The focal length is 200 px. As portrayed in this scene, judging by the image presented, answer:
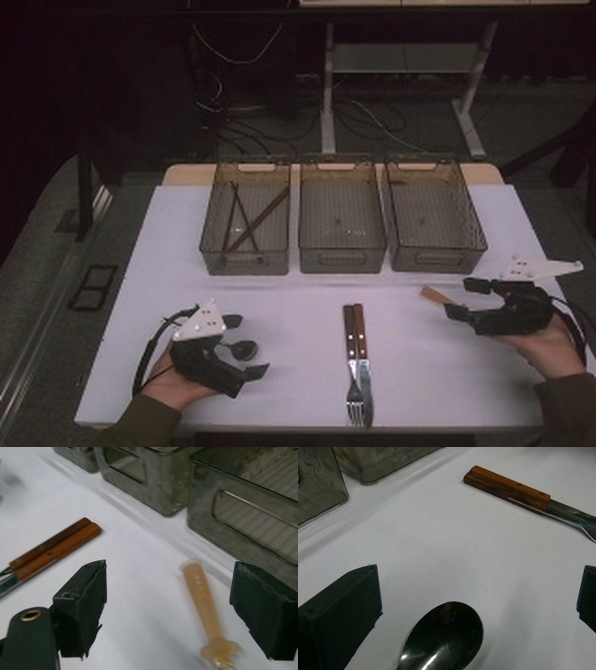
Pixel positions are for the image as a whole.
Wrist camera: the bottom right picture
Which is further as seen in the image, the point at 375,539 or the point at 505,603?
the point at 375,539

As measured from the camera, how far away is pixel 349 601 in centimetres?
6.5

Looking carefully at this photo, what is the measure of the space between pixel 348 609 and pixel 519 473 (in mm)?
270

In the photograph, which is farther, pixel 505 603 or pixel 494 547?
pixel 494 547

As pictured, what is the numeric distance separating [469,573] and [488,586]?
1.7 centimetres

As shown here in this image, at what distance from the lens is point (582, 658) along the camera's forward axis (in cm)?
12.1

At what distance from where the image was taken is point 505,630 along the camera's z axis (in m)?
0.131

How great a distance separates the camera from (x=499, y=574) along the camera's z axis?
158 millimetres

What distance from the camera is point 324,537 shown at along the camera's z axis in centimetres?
17.2

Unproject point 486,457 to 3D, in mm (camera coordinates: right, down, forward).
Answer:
(57, -145, 285)

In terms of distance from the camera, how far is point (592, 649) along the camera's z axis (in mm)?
125

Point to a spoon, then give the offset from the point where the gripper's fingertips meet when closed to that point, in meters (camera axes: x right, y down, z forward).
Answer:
[443, 637], offset (-0.019, 0.036, -0.002)

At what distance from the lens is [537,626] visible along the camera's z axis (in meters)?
0.133

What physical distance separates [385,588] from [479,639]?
0.075 m

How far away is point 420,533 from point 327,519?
0.082m

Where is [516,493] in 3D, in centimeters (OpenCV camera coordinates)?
(7.6, -7.2, 21.6)

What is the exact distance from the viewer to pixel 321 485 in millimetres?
173

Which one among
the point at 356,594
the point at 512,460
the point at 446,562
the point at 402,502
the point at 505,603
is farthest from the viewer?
the point at 512,460
